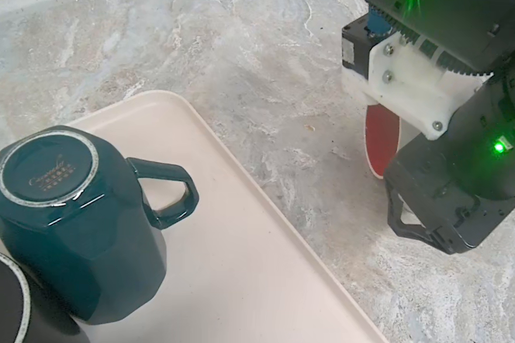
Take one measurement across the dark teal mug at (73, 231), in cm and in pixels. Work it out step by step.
Physical size ≈ 7.9 cm
Opposite edges: (49, 287), (112, 146)
Size in the image = sqrt((112 - 49)^2 + (287 - 146)^2) = 154 px
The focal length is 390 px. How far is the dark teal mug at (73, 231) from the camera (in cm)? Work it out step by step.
Depth = focal length * physical size / size in the image = 390 * 7.9 / 154 = 20.0 cm
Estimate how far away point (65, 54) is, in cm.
40.5
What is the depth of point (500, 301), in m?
0.318
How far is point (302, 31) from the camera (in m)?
0.479
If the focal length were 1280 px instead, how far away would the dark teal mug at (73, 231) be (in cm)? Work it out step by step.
Depth = focal length * physical size / size in the image = 1280 * 7.9 / 154 = 65.7 cm
